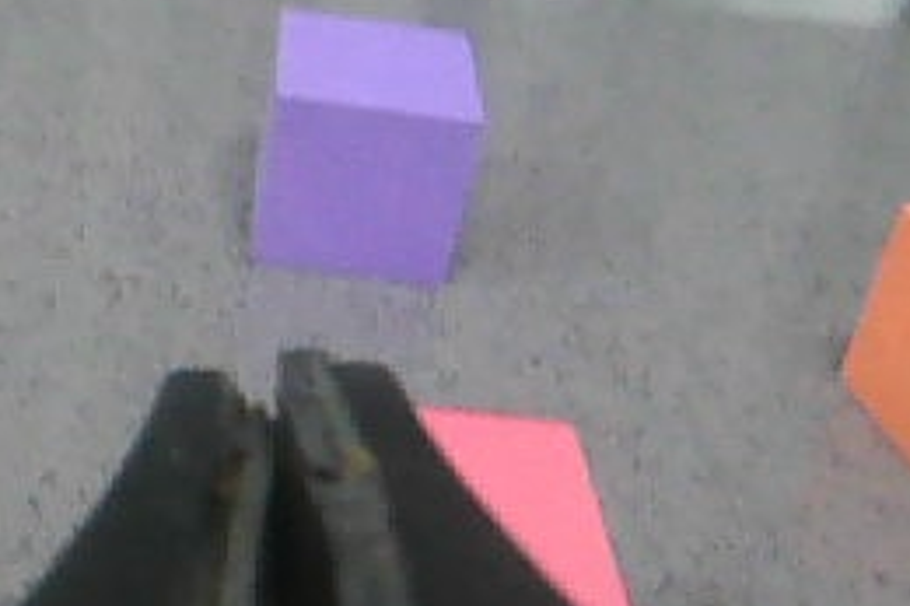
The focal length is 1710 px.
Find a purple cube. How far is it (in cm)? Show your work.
Pixel: (372, 152)
Edge pixels: (355, 275), (387, 22)
Span in pixels = sqrt((387 - 355)**2 + (275 - 22)**2) = 255 px
True span ~ 7.9 cm
Distance from the camera = focal length * true span / span in pixels = 1710 * 7.9 / 255 = 53.0 cm
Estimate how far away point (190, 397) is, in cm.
11.5
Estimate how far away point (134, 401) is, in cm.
45.1
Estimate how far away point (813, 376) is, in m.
0.505
